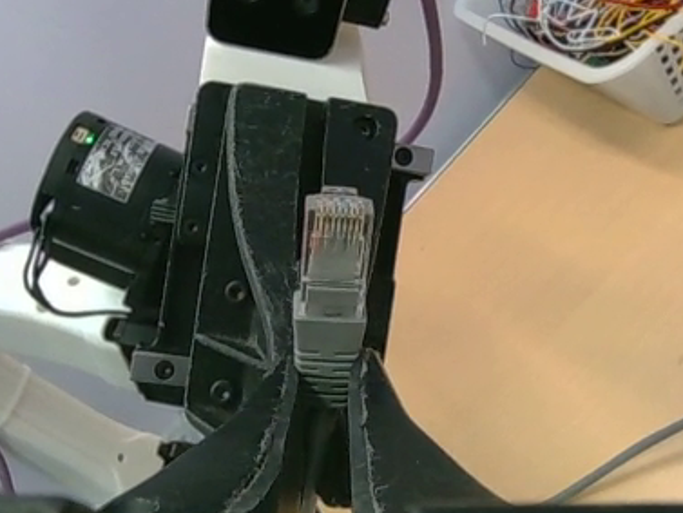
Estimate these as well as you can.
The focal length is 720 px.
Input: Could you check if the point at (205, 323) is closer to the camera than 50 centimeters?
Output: yes
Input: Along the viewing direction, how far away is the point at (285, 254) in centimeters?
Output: The point at (285, 254) sits about 18.8 centimeters away.
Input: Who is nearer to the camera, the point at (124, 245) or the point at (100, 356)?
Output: It's the point at (124, 245).
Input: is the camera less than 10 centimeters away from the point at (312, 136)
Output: no
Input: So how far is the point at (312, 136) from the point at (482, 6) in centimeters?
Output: Somewhere around 64.7 centimeters.
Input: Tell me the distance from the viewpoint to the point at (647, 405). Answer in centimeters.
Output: About 46.0 centimeters.
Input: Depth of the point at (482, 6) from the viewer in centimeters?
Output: I'd estimate 79.2 centimeters.
